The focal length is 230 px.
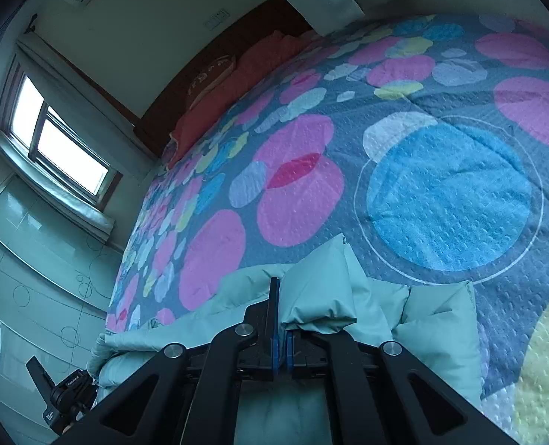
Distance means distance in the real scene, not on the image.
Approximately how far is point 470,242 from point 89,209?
8.304ft

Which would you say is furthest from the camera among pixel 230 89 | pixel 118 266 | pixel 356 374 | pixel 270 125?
pixel 118 266

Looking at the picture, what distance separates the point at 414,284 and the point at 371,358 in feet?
0.26

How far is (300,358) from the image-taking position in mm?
69

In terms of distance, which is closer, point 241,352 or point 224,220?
point 241,352

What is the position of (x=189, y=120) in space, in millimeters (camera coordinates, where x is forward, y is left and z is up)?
(1069, 458, 543)

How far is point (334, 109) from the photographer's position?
30.0 cm

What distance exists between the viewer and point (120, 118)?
1.29 meters

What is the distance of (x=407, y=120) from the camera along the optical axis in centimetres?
19.4

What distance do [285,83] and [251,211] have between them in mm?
470

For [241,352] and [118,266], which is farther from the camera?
[118,266]

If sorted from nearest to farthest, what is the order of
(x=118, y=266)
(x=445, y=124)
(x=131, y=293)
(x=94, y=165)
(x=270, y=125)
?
(x=445, y=124) < (x=270, y=125) < (x=131, y=293) < (x=94, y=165) < (x=118, y=266)

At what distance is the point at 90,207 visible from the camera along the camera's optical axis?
1719 mm

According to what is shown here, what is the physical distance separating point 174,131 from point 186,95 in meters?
0.26

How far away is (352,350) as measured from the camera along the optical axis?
67 mm

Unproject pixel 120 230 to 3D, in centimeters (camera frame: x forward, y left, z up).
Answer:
(200.2, 161.6, -7.7)

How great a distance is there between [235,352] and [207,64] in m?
1.57

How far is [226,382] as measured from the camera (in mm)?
53

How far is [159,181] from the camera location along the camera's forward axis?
115.8cm

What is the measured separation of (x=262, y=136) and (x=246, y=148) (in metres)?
0.04

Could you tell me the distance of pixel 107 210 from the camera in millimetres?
1831

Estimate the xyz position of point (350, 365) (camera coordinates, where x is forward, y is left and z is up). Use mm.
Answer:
(59, -24, -45)
